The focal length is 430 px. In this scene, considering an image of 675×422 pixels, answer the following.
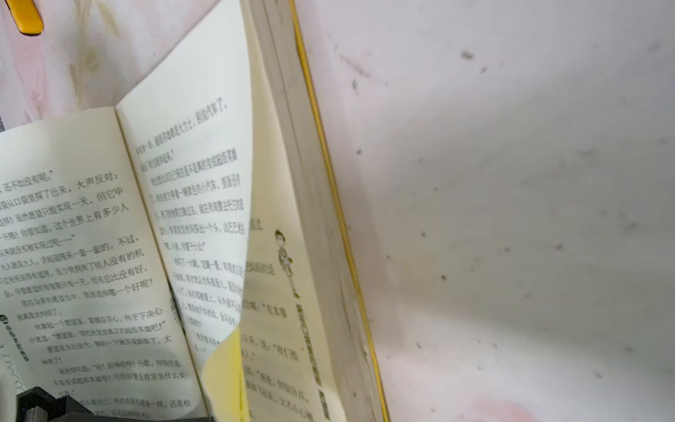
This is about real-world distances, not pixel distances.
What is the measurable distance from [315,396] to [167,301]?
0.371 feet

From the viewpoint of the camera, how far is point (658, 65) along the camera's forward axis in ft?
0.26

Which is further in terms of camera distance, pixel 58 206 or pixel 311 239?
pixel 58 206

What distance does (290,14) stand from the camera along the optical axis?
12.9 cm

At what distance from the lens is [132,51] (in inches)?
8.17

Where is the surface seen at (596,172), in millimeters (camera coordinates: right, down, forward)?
(48, -6, 88)

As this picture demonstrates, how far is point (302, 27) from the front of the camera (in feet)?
0.42

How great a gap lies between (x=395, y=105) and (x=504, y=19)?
1.17 inches

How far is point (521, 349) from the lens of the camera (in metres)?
0.11

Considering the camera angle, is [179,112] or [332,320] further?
[179,112]

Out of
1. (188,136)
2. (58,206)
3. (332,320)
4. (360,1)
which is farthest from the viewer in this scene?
(58,206)

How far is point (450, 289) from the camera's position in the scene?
116 mm

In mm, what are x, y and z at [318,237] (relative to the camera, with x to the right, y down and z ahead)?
(-7, 8, 131)

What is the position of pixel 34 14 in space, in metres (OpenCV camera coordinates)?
(-0.218, -0.131, 0.289)

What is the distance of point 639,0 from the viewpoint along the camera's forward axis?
79 mm

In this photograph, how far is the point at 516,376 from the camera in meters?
0.11

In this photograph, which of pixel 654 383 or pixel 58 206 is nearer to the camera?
pixel 654 383

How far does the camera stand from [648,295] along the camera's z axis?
0.287ft

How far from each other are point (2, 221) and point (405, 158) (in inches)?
8.01

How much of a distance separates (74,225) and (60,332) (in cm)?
6.1

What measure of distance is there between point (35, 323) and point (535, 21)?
0.26 metres

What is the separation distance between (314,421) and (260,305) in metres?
0.04

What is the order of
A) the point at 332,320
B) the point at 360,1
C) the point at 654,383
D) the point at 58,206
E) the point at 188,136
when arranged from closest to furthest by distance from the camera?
1. the point at 654,383
2. the point at 360,1
3. the point at 332,320
4. the point at 188,136
5. the point at 58,206
